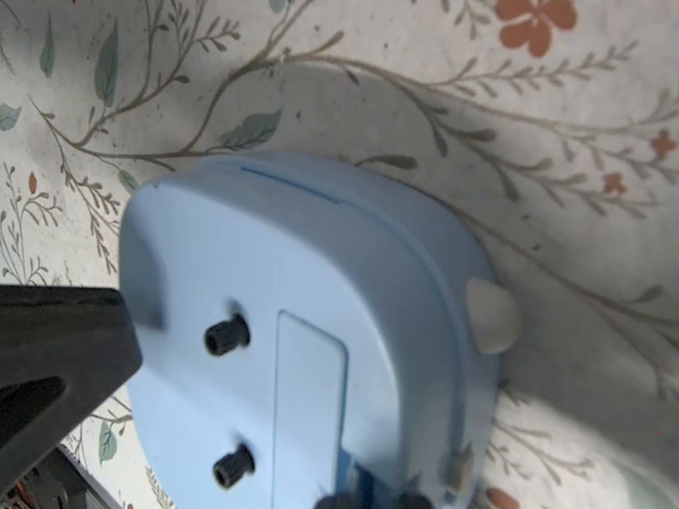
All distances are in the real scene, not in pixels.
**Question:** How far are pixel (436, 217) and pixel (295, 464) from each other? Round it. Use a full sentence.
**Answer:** Taking depth into account, pixel (436, 217) and pixel (295, 464) are 5 cm apart.

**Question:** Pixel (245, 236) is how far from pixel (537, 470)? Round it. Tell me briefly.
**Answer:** The distance of pixel (537, 470) from pixel (245, 236) is about 8 cm.

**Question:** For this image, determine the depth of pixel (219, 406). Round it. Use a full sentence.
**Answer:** From where the picture was taken, pixel (219, 406) is about 12 cm away.

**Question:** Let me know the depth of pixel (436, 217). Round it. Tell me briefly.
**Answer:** The image puts pixel (436, 217) at a depth of 11 cm.

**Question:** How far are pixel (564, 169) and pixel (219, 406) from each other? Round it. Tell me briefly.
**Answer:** The distance of pixel (564, 169) from pixel (219, 406) is about 9 cm.

